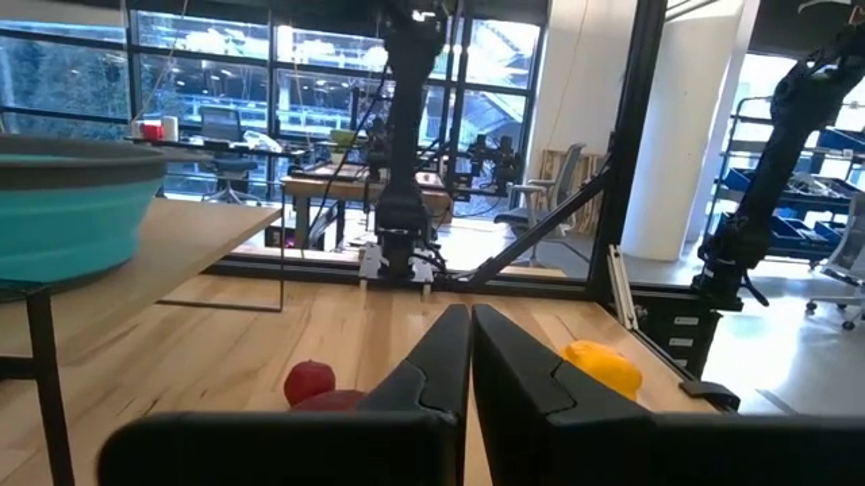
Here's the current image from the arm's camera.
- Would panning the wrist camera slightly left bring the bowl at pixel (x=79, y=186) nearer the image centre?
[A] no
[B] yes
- B
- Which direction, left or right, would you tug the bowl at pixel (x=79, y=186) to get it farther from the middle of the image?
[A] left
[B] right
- A
